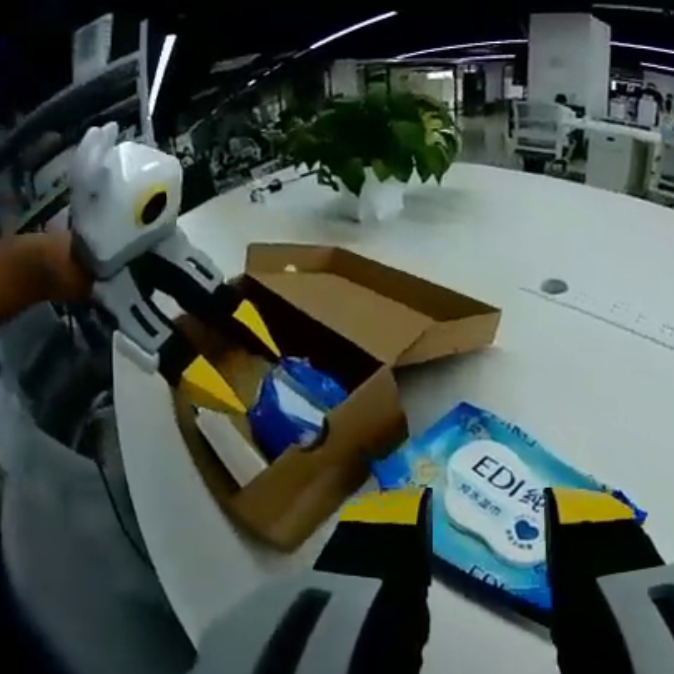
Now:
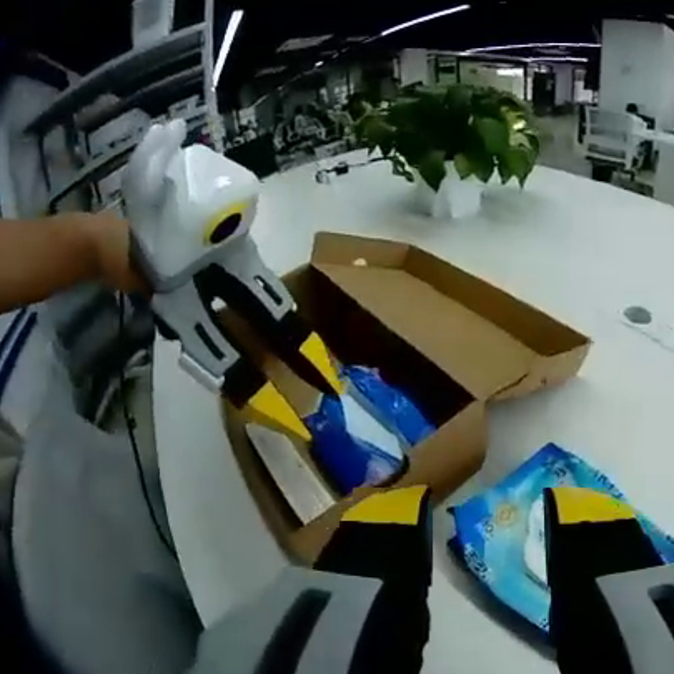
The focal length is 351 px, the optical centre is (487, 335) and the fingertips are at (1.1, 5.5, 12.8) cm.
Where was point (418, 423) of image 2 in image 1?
[343, 399]
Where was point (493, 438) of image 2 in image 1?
[405, 399]
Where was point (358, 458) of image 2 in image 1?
[291, 432]
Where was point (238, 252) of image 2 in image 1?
[170, 237]
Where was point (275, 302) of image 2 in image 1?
[207, 277]
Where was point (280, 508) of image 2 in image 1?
[224, 480]
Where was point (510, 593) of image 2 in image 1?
[435, 541]
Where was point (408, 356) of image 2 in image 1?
[329, 340]
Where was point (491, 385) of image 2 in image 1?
[396, 350]
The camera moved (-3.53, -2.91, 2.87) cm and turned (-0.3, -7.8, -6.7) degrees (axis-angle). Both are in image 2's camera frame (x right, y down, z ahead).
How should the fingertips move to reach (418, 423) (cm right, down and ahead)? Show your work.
In image 1: (343, 399)
Lens distortion: small
Without the rotation = (343, 399) rotated by (0.3, 7.8, 6.7) degrees = (390, 381)
Shift in y = 381 - 423 = -42 px
Pixels from centre = 381 - 335 = 46 px
Depth = (focal length × move down - pixels from centre × move ahead) / shift = (351 × (-2.91) - 46 × 2.87) / (-42) = (-1021.41 - 132.02) / (-42) = -1153.43 / (-42) = 27.5 cm
Right of the camera ≈ -5.6 cm
Down from the camera ≈ 7.2 cm
From the fingertips = (right, down, depth) - fingertips = (-5.6, 7.2, 27.5) - (1.1, 5.5, 12.8) = (-6.7, 1.7, 14.7) cm
Is that point where the fingertips would close? no
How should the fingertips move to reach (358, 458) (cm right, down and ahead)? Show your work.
In image 1: (291, 432)
Lens distortion: large, but it mostly cancels out here
Without the rotation = (291, 432) rotated by (0.3, 7.8, 6.7) degrees = (341, 405)
Shift in y = 405 - 458 = -53 px
Pixels from centre = 405 - 335 = 70 px
Depth = (focal length × move down - pixels from centre × move ahead) / shift = (351 × (-2.91) - 70 × 2.87) / (-53) = (-1021.41 - 200.9) / (-53) = -1222.31 / (-53) = 23.1 cm
Right of the camera ≈ -9.3 cm
Down from the camera ≈ 8.9 cm
From the fingertips = (right, down, depth) - fingertips = (-9.3, 8.9, 23.1) - (1.1, 5.5, 12.8) = (-10.4, 3.4, 10.3) cm
Is that point where the fingertips would close? no
